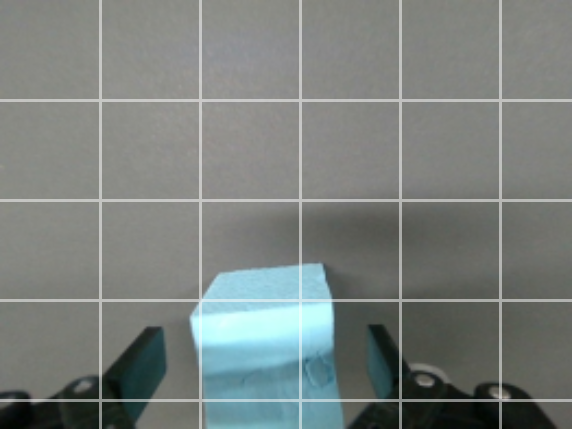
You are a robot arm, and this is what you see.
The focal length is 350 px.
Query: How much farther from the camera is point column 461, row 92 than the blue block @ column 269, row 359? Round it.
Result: 5 cm.
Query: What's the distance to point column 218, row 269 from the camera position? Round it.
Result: 20 cm.
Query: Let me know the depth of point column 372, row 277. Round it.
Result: 19 cm.
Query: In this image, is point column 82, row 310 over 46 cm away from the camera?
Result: No.
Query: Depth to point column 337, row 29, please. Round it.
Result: 18 cm.
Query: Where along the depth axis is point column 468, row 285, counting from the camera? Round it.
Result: 19 cm.
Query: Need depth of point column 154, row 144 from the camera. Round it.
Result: 19 cm.
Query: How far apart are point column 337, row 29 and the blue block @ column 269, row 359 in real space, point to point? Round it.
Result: 16 cm.
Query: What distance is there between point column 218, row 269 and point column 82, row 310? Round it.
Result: 9 cm.
